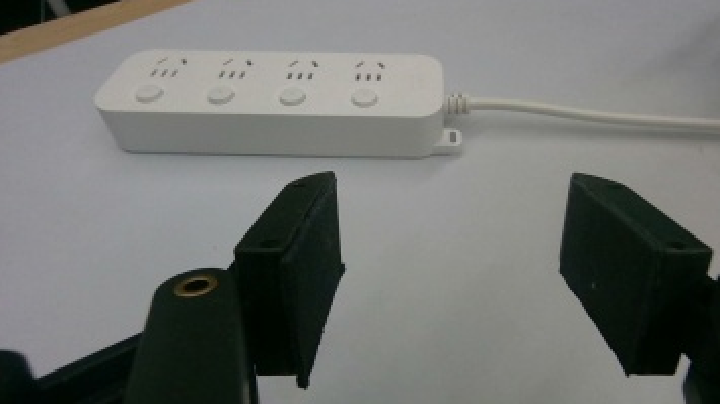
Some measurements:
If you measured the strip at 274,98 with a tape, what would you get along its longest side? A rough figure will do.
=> 8 inches.
